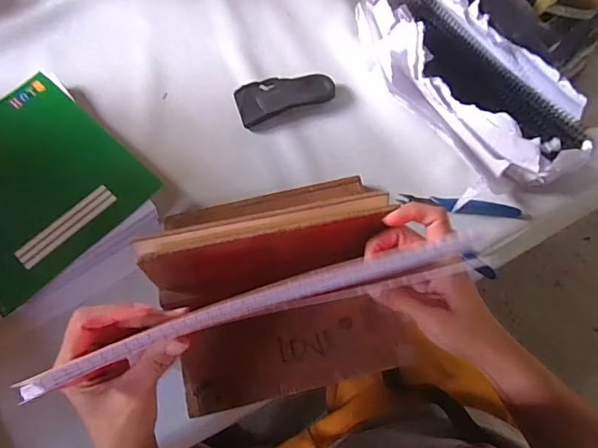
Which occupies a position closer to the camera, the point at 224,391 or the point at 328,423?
the point at 224,391

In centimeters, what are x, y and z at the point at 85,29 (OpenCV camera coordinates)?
(-29.2, -26.6, 61.5)

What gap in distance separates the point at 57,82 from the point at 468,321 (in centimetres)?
53.8

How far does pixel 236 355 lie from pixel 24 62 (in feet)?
1.619

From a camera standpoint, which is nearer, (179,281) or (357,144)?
(179,281)

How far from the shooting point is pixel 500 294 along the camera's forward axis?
49.66 inches

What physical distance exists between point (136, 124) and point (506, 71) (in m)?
0.451

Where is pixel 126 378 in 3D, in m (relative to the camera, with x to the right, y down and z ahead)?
(-0.110, 0.099, 0.287)

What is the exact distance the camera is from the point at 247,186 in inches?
20.16

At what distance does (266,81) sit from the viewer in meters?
0.560

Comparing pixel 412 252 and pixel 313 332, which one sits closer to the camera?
pixel 412 252

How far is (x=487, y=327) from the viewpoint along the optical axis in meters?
0.341

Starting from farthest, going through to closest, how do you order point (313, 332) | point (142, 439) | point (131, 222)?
point (131, 222) → point (313, 332) → point (142, 439)

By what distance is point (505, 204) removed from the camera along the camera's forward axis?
473mm

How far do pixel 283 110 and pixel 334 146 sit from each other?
0.080 metres

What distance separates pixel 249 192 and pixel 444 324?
265mm

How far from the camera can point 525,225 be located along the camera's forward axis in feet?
1.572

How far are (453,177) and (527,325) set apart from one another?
0.938 metres

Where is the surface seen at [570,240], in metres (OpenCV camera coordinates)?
(0.770, 0.048, 1.280)

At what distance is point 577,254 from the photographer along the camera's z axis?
1272mm

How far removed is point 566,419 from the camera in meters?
0.339

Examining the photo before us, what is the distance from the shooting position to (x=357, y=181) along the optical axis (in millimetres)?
487

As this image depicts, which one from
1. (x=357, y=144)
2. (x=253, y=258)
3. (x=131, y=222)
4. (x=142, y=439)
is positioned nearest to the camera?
(x=142, y=439)
